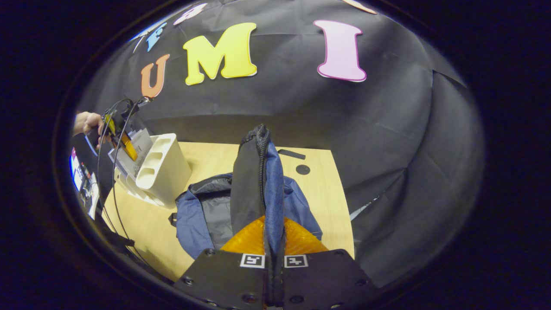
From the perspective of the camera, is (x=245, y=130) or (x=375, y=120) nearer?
(x=375, y=120)

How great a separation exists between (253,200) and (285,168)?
429mm

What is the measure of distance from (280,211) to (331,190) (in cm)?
40.5

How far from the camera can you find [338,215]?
0.380 m

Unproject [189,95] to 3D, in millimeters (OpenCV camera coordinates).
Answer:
(-408, -338, 540)

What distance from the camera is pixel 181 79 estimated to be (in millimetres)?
491

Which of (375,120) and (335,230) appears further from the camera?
(375,120)

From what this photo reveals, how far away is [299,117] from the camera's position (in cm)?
54.5

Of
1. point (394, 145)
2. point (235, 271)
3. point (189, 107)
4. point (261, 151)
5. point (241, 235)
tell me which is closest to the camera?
point (235, 271)

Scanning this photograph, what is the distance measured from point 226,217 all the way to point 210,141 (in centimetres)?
50.0

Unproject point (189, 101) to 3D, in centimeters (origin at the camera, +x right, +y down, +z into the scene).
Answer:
(-41.1, -30.5, 55.9)

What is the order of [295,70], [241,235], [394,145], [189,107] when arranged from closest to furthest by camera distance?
[241,235], [295,70], [394,145], [189,107]

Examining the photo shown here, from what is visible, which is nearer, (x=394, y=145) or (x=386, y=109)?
(x=386, y=109)

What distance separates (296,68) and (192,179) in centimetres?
61.5

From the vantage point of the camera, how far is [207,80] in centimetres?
48.7

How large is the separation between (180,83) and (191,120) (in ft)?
0.779

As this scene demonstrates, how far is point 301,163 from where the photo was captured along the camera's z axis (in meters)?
0.584

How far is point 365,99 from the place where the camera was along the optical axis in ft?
1.402

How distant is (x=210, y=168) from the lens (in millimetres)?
561

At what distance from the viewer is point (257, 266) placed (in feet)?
0.170

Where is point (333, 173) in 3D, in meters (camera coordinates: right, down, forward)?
(0.231, 0.080, 0.532)

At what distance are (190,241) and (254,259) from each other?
36.4 centimetres

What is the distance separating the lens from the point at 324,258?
0.057m
